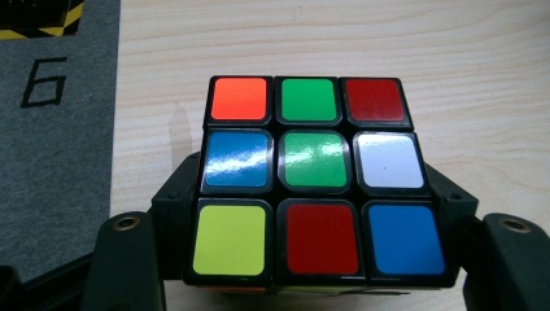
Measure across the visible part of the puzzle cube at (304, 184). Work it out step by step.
Real size ≈ 5.7 cm
Edges: (199, 184), (428, 184)
Size in pixels = 428 - 199 = 229 px
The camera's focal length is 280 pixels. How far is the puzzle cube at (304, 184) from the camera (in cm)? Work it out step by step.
Depth = focal length * real size / size in pixels = 280 * 5.7 / 229 = 7.0 cm
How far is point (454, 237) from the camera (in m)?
0.073
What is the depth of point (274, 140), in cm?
7.8
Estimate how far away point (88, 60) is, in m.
0.927
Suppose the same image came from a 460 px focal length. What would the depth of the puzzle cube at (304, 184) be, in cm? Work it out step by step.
Depth = focal length * real size / size in pixels = 460 * 5.7 / 229 = 11.4 cm
